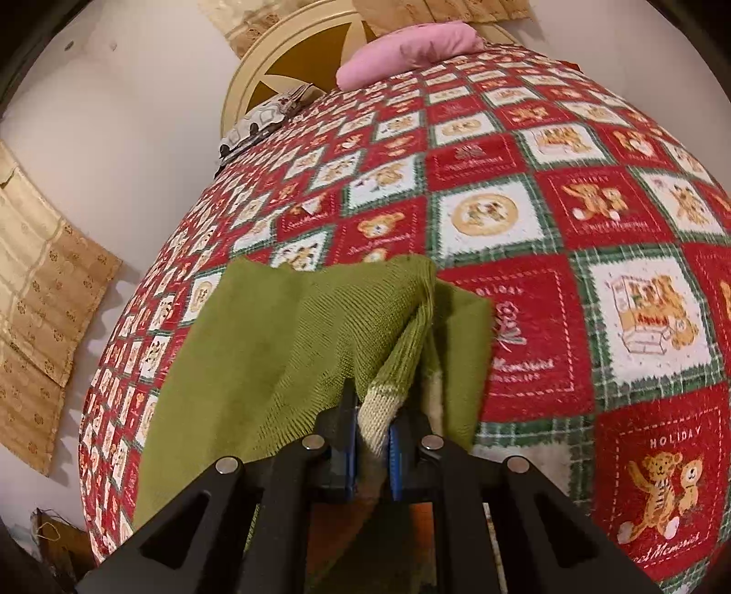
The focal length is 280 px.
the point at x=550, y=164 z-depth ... 0.17 m
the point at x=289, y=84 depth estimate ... 1.08 m
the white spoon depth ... not found
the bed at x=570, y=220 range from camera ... 0.14 m
